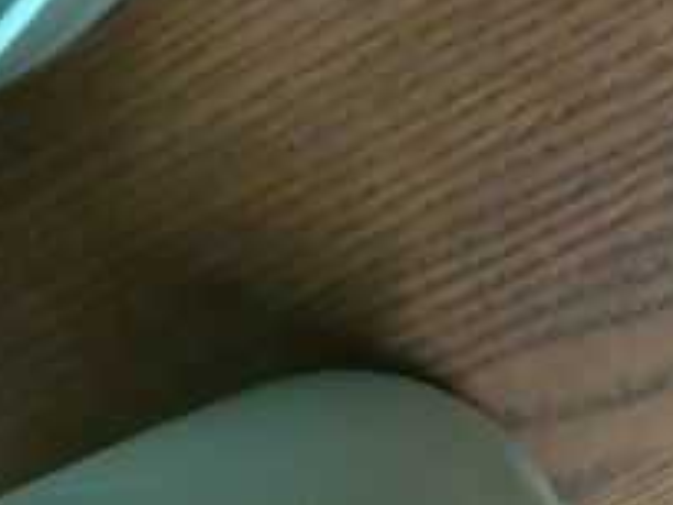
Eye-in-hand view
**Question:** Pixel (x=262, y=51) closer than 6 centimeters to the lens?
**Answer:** No

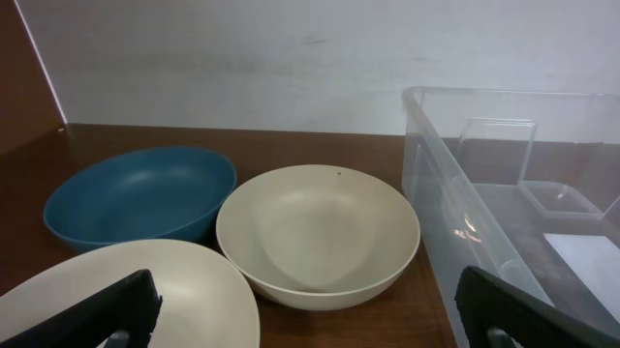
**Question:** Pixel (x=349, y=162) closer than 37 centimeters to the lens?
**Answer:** No

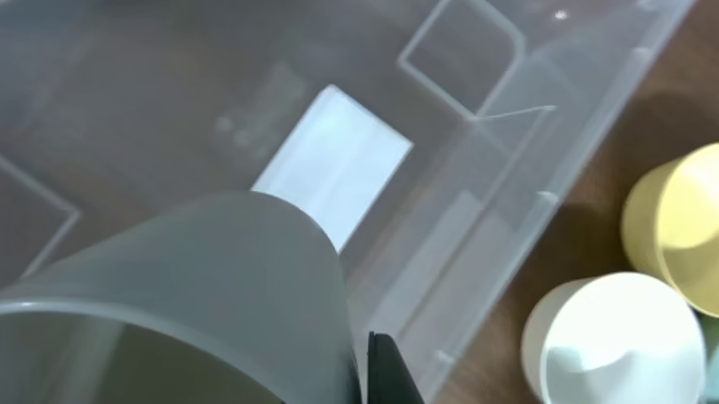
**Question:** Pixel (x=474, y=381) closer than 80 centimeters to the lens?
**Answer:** Yes

